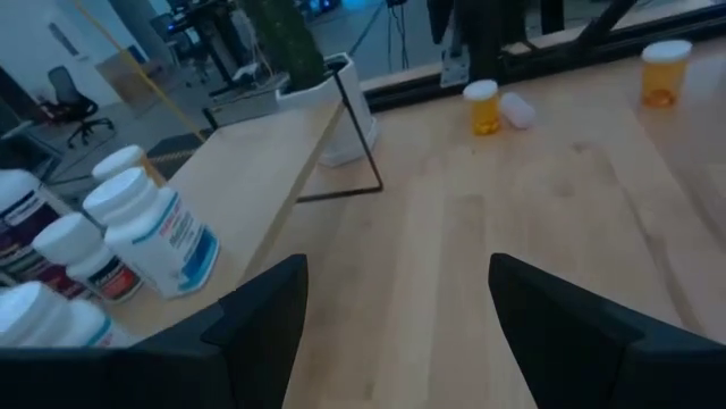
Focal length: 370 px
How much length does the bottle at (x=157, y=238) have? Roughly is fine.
90 millimeters
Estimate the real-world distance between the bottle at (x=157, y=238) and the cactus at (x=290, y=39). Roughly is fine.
392 millimeters
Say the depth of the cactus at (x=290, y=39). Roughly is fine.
520 millimeters
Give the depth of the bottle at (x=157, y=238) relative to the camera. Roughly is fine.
226 millimeters
